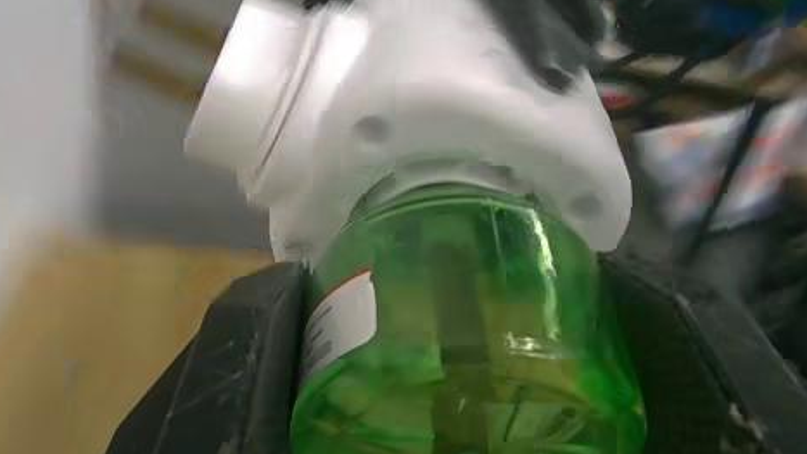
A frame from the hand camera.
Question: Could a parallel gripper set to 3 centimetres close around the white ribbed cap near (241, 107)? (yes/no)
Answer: yes

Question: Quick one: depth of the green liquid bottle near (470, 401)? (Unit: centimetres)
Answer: roughly 7.1 centimetres

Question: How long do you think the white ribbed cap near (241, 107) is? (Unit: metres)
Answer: roughly 0.029 metres

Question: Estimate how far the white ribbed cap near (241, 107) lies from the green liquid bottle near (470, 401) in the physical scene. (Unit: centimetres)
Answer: roughly 5.3 centimetres

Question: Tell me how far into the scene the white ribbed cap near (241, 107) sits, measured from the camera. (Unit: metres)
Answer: roughly 0.098 metres

